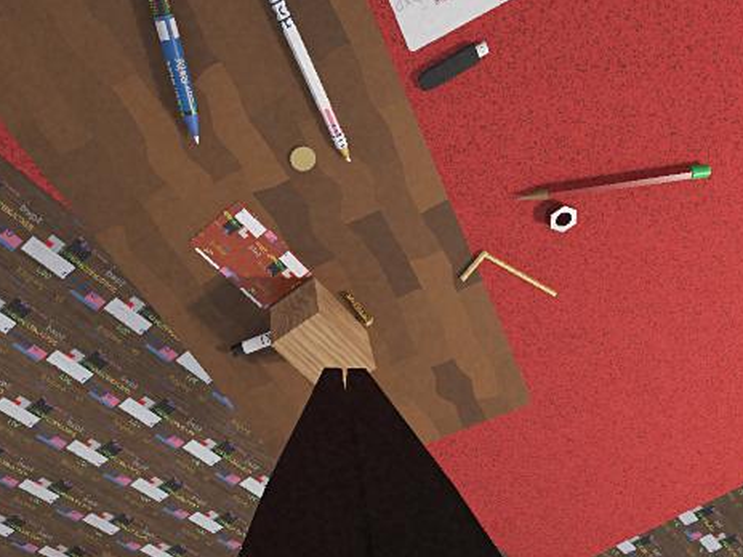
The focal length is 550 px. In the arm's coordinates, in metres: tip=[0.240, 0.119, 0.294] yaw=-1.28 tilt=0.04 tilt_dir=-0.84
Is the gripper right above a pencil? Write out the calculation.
Pencil: pixel (298, 50)
Where the gripper would land: (287, 50)
Gap right in the picture ~ 0.007 m
Gap up in the picture ~ 0.001 m
Picture right, in the arm's axes = (cos(yaw), sin(yaw)) = (cos(-1.28), sin(-1.28)) = (0.287, -0.958)
Picture up, in the arm's axes = (-sin(yaw), cos(yaw)) = (0.958, 0.287)
Move = gap right * picture right + gap up * picture up = 0.007 * (0.287, -0.958) + 0.001 * (0.958, 0.287) = (0.003, -0.006) m
Target = tip + move = (0.240, 0.119) + (0.003, -0.006) = (0.243, 0.113) m
Length of the move = sqrt(0.003**2 + (-0.006)**2) = 0.007 m
Lined up (within 0.02 m)? 0.007 < 0.02, so yes
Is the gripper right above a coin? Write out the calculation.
Coin: pixel (303, 159)
Where the gripper would land: (287, 50)
Gap right in the picture ~ 0.012 m
Gap up in the picture ~ -0.074 m
Picture right, in the arm's axes = (cos(yaw), sin(yaw)) = (cos(-1.28), sin(-1.28)) = (0.287, -0.958)
Picture up, in the arm's axes = (-sin(yaw), cos(yaw)) = (0.958, 0.287)
Move = gap right * picture right + gap up * picture up = 0.012 * (0.287, -0.958) + (-0.074) * (0.958, 0.287) = (-0.067, -0.033) m
Target = tip + move = (0.240, 0.119) + (-0.067, -0.033) = (0.173, 0.086) m
Length of the move = sqrt((-0.067)**2 + (-0.033)**2) = 0.075 m
Lined up (within 0.02 m)? 0.075 >= 0.02, so no
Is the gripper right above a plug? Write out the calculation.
Plug: pixel (452, 66)
Where the gripper would land: (287, 50)
Gap right in the picture ~ 0.109 m
Gap up in the picture ~ -0.008 m
Picture right, in the arm's axes = (cos(yaw), sin(yaw)) = (cos(-1.28), sin(-1.28)) = (0.287, -0.958)
Picture up, in the arm's axes = (-sin(yaw), cos(yaw)) = (0.958, 0.287)
Move = gap right * picture right + gap up * picture up = 0.109 * (0.287, -0.958) + (-0.008) * (0.958, 0.287) = (0.024, -0.107) m
Target = tip + move = (0.240, 0.119) + (0.024, -0.107) = (0.264, 0.012) m
Length of the move = sqrt(0.024**2 + (-0.107)**2) = 0.110 m
Lined up (within 0.02 m)? 0.110 >= 0.02, so no
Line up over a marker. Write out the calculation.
Marker: pixel (164, 15)
Where the gripper would land: (287, 50)
Gap right in the picture ~ -0.075 m
Gap up in the picture ~ 0.021 m
Picture right, in the arm's axes = (cos(yaw), sin(yaw)) = (cos(-1.28), sin(-1.28)) = (0.287, -0.958)
Picture up, in the arm's axes = (-sin(yaw), cos(yaw)) = (0.958, 0.287)
Move = gap right * picture right + gap up * picture up = -0.075 * (0.287, -0.958) + 0.021 * (0.958, 0.287) = (-0.001, 0.078) m
Target = tip + move = (0.240, 0.119) + (-0.001, 0.078) = (0.239, 0.197) m
Length of the move = sqrt((-0.001)**2 + 0.078**2) = 0.078 m
Already lined up (within 0.02 m)? 0.078 >= 0.02, so no
